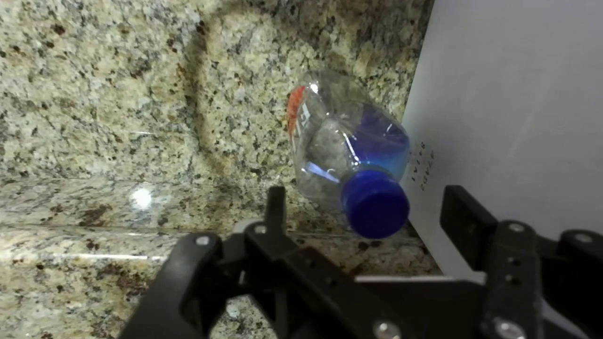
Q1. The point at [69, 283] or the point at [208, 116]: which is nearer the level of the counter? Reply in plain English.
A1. The one that's lower is the point at [208, 116].

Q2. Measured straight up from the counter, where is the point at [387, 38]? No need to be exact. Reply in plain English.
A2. Relative to the counter, the height of the point at [387, 38] is 0 cm.

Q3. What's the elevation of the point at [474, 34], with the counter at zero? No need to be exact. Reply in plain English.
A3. Measured up from the counter, the point at [474, 34] is at 8 cm.

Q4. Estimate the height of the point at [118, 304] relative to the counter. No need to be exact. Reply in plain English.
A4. Measured up from the counter, the point at [118, 304] is at 11 cm.

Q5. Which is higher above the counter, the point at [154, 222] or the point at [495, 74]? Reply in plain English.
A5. The one that's higher is the point at [495, 74].

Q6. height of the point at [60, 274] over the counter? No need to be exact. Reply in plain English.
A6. Relative to the counter, the height of the point at [60, 274] is 11 cm.

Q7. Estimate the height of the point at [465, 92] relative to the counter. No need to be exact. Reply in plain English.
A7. The point at [465, 92] is 9 cm above the counter.

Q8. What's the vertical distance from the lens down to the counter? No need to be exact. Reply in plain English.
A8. The camera is 31 cm above the counter.

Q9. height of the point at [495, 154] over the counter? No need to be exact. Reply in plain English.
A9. Relative to the counter, the height of the point at [495, 154] is 14 cm.

